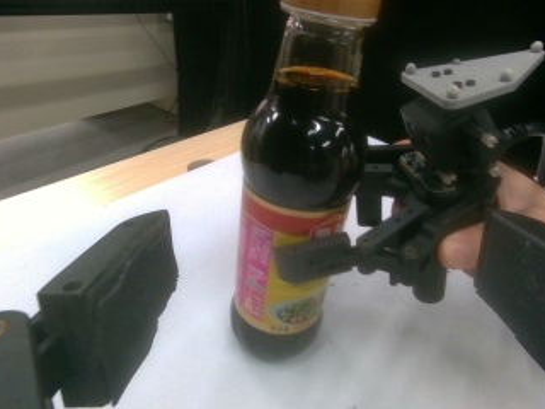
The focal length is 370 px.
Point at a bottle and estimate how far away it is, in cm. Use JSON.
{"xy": [304, 137], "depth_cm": 16.5}
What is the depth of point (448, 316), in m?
0.31
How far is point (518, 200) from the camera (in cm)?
20.7
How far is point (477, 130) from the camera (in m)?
0.18
